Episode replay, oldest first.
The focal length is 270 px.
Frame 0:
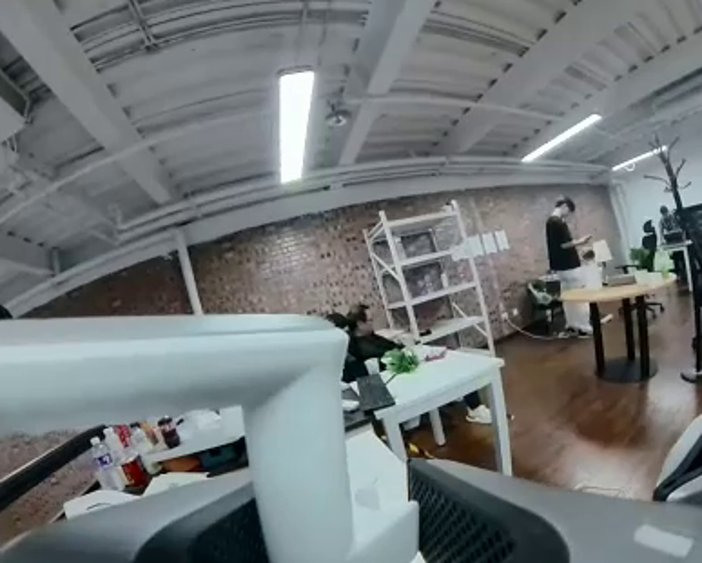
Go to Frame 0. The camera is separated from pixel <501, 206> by 4.25 m.
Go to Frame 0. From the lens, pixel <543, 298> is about 3.66 m away.
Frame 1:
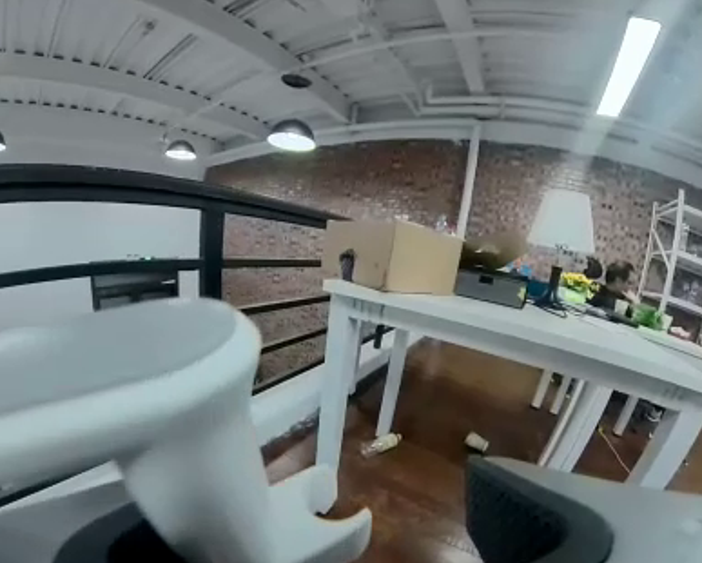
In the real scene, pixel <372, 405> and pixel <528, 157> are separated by 3.25 m, point to point.
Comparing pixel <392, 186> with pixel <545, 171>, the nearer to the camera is pixel <545, 171>.
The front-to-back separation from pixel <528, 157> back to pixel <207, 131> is 2.26 m.
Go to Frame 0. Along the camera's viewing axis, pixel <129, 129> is 1.65 m out.
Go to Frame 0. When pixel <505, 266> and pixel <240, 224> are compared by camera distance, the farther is pixel <505, 266>.
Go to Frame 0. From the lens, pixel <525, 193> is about 4.46 m away.
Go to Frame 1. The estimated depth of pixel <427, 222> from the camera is 3.50 m.
